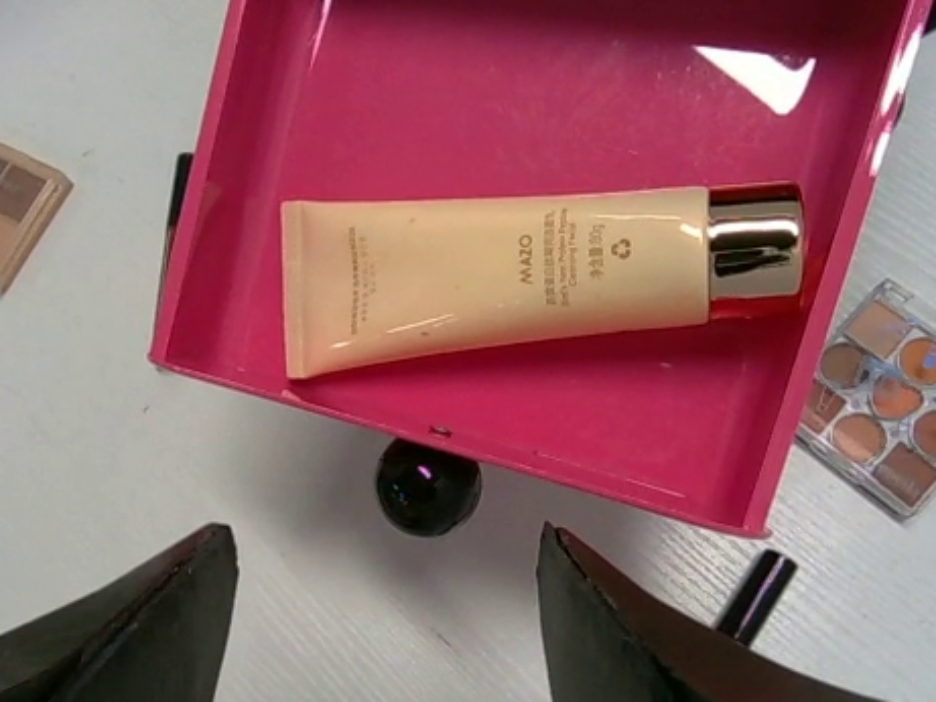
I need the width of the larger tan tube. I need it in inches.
1.5 inches or so.
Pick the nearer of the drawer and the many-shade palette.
Looks like the drawer.
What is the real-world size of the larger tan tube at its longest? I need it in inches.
Roughly 4.8 inches.
